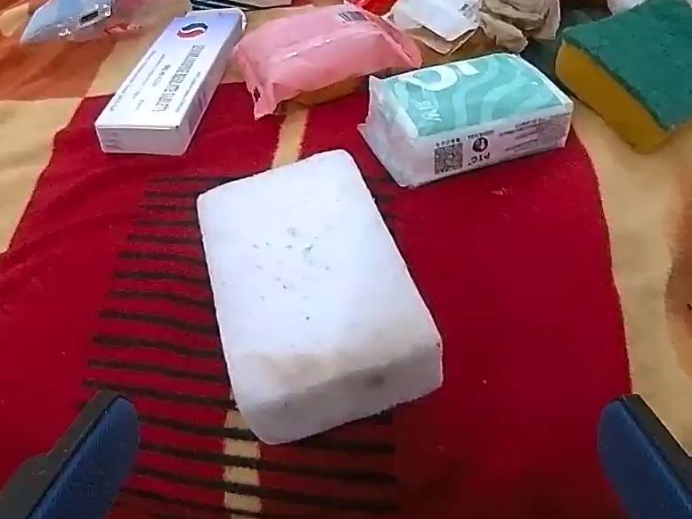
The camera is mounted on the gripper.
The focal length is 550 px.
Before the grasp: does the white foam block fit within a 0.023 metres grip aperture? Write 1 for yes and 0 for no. 0
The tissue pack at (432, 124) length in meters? 0.087 metres
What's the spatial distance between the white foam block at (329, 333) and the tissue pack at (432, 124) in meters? 0.100 metres
